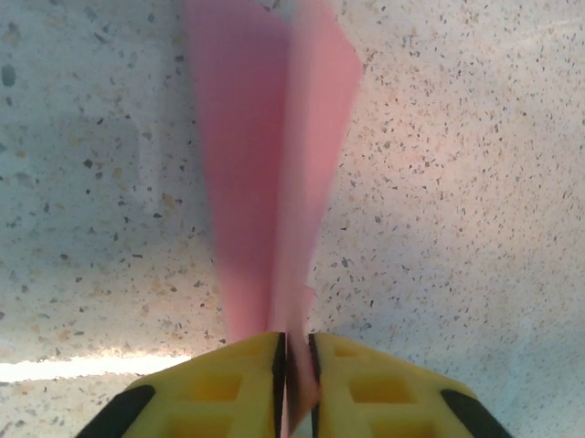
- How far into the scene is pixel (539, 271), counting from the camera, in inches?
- About 9.9 inches
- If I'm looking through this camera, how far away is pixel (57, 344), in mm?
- About 113 millimeters
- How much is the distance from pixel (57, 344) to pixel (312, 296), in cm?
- About 9.6 centimeters
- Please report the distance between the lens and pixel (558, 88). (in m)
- About 0.227 meters
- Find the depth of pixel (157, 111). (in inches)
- About 4.6 inches
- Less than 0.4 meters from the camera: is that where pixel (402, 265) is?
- Yes
